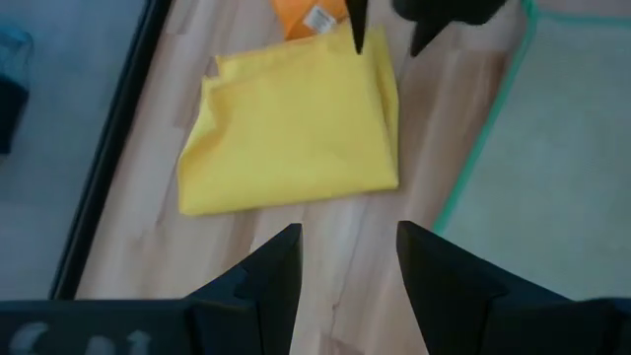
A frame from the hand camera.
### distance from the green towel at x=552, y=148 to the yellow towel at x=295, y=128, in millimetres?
My estimate is 211 mm.

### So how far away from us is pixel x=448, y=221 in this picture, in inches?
I'd estimate 9.4 in.

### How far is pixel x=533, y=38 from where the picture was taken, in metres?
Depth: 0.244 m.

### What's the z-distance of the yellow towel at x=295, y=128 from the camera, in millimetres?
311 mm.

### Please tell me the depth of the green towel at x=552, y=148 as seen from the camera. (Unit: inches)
The depth is 9.0 in.

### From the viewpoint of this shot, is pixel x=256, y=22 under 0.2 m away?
No

